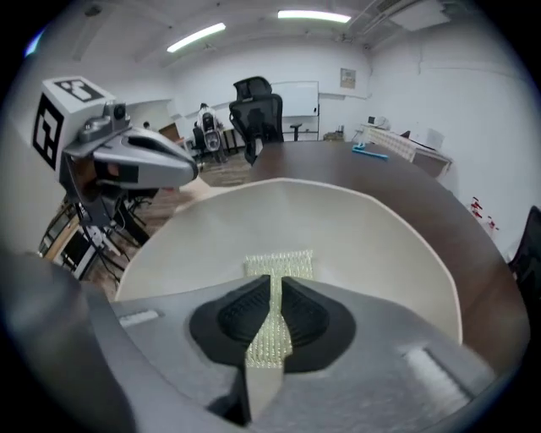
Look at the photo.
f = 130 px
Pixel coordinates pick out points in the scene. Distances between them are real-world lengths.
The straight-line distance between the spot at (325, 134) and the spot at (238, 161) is 9.7 ft.
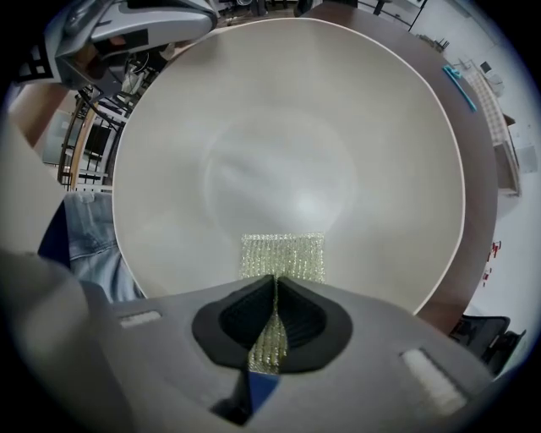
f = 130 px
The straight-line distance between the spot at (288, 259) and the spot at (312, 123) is 0.5 ft.
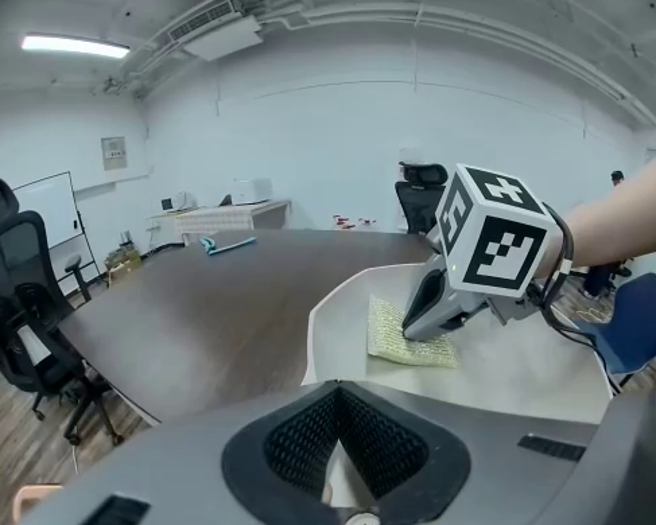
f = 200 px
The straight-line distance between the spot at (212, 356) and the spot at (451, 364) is 1.1 ft.
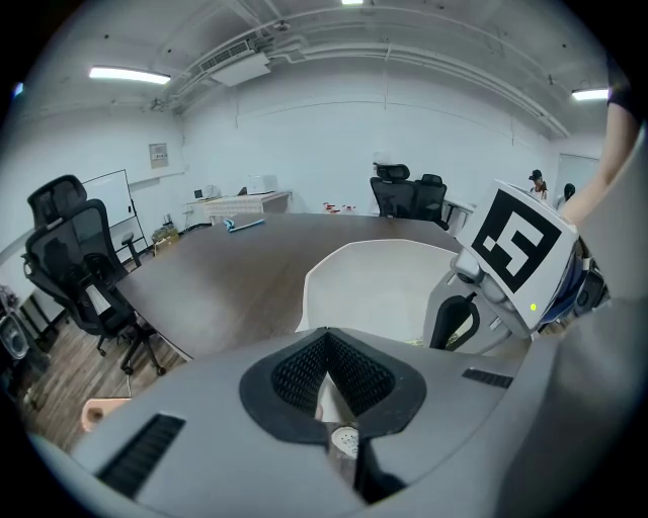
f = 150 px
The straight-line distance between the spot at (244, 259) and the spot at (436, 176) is 9.7 ft.
